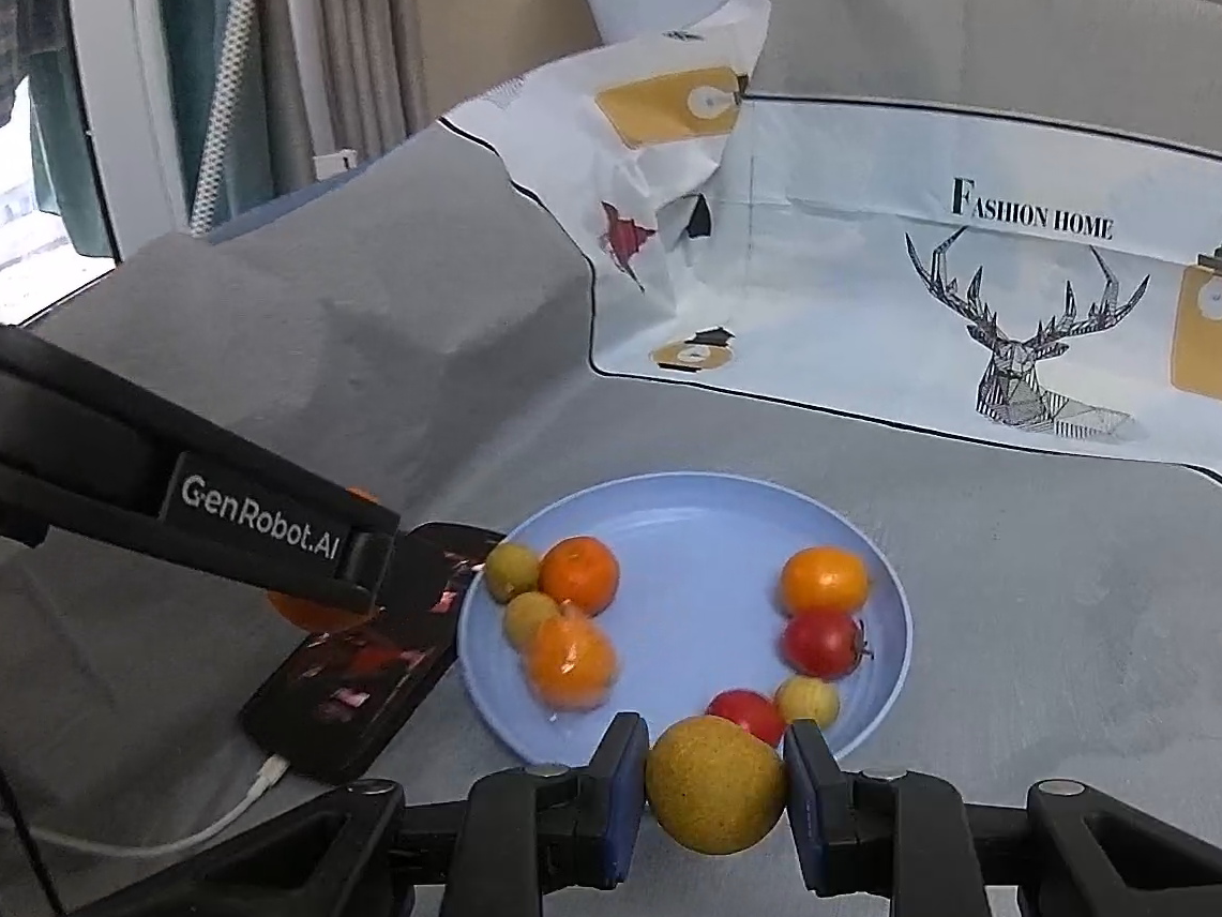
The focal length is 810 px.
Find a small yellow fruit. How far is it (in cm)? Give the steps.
Pixel: (810, 698)
Endpoints: (774, 696), (840, 707)
Size in pixels = √((840 − 774)² + (707 − 696)²) = 67 px
Real size ≈ 2.7 cm
Depth = focal length × real size / size in pixels = 810 × 2.7 / 67 = 32.6 cm
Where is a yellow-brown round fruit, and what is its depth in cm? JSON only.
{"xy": [717, 790], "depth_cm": 12.5}
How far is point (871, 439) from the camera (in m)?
0.50
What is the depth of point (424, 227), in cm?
42.0
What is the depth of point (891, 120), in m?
0.55
